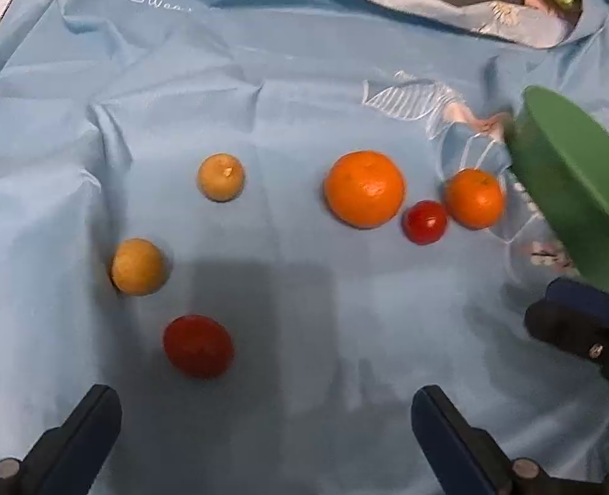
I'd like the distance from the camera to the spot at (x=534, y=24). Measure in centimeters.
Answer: The camera is 49.9cm from the spot at (x=534, y=24).
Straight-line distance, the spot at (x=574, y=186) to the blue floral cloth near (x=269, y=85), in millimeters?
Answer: Around 218mm, point to point.
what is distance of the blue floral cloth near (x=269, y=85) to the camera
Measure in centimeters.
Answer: About 24.4cm.
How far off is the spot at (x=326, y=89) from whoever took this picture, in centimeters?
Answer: The spot at (x=326, y=89) sits about 26.3cm away.
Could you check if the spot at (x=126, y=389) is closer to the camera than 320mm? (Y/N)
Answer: Y
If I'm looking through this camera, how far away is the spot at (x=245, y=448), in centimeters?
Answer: Somewhere near 13.7cm.
